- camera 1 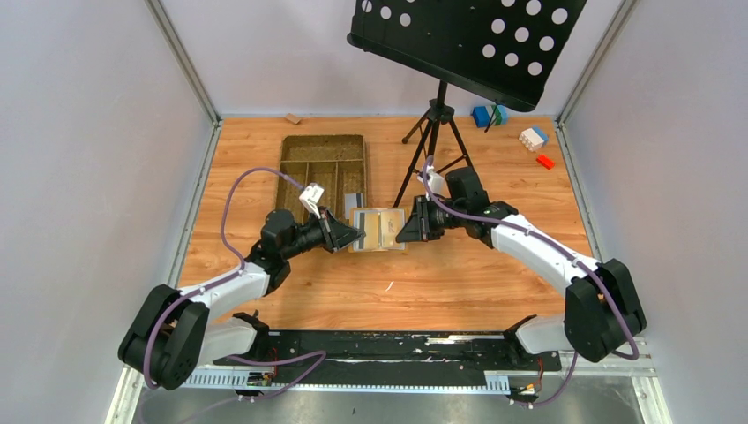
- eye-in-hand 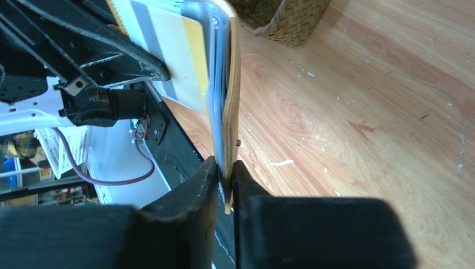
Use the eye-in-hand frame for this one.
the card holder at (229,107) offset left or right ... Right: 4 mm.
